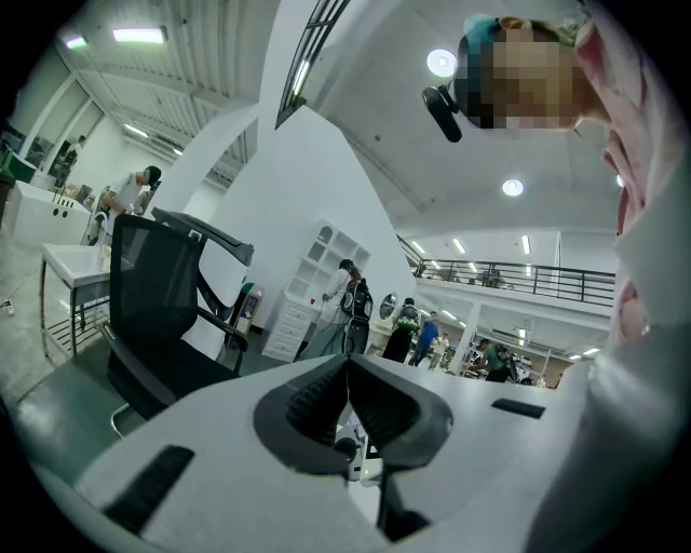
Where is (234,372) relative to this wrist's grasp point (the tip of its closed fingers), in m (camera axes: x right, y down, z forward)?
(-0.573, 0.449, 0.555)

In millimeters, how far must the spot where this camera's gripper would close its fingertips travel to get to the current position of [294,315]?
1799

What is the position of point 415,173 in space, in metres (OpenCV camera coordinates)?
(2.456, -3.556, 4.922)

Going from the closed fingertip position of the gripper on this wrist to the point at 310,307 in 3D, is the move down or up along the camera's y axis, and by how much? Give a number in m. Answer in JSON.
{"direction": "down", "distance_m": 0.339}

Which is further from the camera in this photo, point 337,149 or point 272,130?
point 337,149

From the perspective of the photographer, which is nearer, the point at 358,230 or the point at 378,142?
the point at 358,230

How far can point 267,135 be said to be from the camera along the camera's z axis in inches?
68.66

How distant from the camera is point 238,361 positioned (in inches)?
26.93

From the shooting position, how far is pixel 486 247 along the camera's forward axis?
5.283 meters

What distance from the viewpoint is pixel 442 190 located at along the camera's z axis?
195.94 inches

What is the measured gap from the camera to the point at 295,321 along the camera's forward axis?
5.802ft

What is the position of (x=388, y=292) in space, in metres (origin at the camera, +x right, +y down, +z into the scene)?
(0.843, 0.351, 3.122)

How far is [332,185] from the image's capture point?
2367mm

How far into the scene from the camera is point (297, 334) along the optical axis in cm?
179.2

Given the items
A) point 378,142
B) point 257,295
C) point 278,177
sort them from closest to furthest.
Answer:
point 257,295, point 278,177, point 378,142

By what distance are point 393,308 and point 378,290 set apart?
25.37 inches

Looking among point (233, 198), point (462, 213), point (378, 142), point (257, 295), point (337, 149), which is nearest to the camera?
point (257, 295)

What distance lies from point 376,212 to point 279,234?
5.694ft

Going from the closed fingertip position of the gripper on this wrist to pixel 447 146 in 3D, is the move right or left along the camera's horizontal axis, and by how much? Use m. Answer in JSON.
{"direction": "right", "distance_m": 2.849}

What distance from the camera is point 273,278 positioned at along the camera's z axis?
83.07 inches

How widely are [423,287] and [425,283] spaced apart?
168 mm

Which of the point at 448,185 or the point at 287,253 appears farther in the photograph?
the point at 448,185

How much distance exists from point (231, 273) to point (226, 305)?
7.85 inches

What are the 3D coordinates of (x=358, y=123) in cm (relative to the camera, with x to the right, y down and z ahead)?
(43.0, -469.8, 397.5)

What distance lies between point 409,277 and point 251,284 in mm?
3020

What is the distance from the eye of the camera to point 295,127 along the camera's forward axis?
1.998 meters

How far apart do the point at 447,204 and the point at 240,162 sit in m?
6.808
